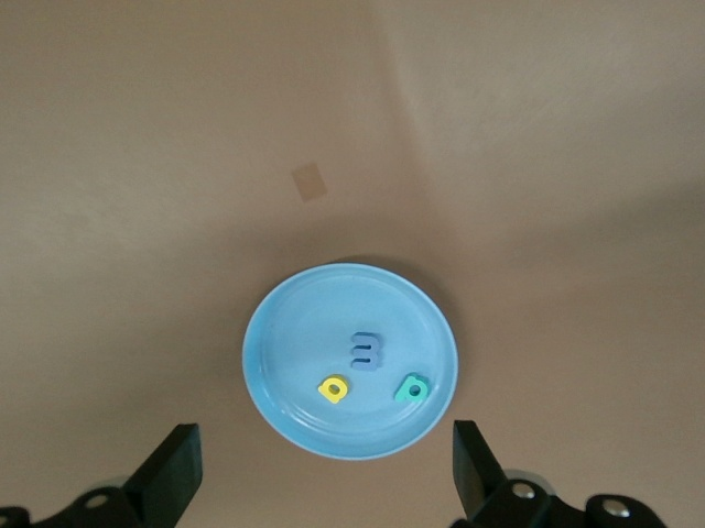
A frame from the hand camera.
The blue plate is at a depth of 16 inches.
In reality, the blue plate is 8 inches wide.
